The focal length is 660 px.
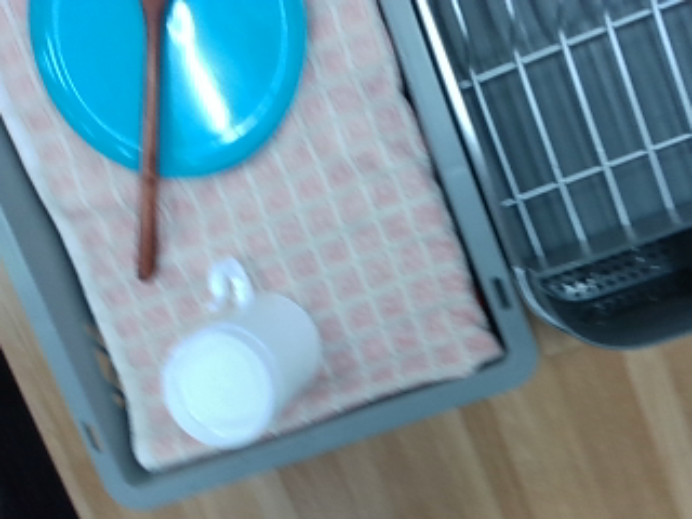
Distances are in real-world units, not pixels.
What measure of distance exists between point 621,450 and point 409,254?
0.257 metres

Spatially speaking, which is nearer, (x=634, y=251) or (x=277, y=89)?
(x=277, y=89)

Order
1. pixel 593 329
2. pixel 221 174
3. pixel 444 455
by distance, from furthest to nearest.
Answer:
1. pixel 444 455
2. pixel 221 174
3. pixel 593 329

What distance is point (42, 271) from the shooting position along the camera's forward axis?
0.438m

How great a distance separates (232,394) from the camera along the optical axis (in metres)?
0.362

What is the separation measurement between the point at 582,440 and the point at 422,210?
0.251m

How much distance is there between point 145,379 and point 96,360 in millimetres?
36

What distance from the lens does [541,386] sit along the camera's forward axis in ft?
1.717

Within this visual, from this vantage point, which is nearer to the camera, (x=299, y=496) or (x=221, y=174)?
(x=221, y=174)

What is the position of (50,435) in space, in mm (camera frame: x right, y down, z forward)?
(-264, 153, 575)

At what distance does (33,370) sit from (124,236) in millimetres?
200

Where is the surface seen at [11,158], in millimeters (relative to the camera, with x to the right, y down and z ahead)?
(-231, -66, 445)

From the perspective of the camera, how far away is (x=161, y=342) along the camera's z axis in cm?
45.1

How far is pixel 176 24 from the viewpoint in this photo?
0.411 m

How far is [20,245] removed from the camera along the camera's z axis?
42.9 centimetres

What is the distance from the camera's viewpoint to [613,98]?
1.493ft

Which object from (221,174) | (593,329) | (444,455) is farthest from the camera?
(444,455)

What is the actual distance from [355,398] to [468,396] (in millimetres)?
72

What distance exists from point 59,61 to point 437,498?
42.9 cm

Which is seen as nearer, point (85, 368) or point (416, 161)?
point (416, 161)

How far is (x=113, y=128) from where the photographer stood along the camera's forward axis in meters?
0.428

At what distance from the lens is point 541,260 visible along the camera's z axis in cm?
43.3

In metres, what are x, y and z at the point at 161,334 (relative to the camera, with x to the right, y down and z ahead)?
(-0.133, 0.052, 0.451)
